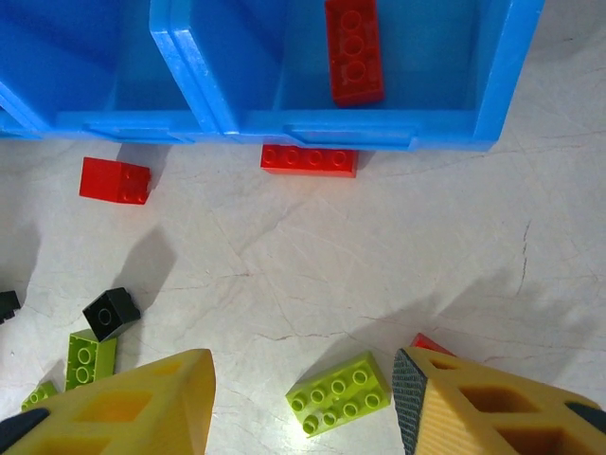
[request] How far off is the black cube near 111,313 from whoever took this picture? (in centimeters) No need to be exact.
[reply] About 29 centimeters from the camera.
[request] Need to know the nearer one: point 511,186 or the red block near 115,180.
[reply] Point 511,186, by the look of it.
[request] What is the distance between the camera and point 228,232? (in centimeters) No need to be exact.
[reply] 29 centimeters.
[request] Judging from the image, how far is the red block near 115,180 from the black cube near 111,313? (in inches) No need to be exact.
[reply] Somewhere around 4 inches.
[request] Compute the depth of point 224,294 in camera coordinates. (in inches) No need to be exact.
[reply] 11 inches or so.
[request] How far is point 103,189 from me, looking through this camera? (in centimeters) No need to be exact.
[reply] Approximately 29 centimeters.
